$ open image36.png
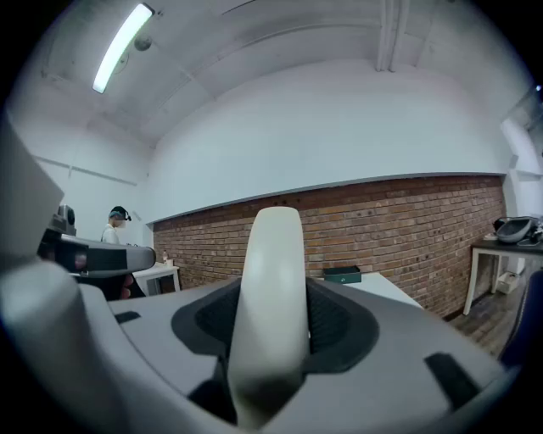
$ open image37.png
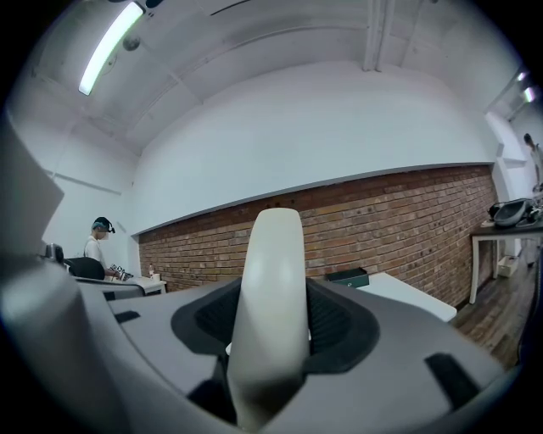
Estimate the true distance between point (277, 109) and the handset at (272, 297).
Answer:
131.8cm
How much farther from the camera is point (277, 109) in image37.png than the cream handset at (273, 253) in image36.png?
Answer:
82.6cm
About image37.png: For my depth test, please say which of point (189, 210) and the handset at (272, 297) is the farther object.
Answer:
point (189, 210)
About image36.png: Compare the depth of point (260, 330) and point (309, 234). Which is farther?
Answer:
point (309, 234)
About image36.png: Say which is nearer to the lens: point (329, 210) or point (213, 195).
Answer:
point (329, 210)
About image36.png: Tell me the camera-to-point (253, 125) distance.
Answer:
105.9cm
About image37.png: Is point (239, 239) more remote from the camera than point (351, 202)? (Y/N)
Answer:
Y
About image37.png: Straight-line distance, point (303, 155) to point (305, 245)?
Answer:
62.6cm
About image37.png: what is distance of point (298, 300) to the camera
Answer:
7.5cm
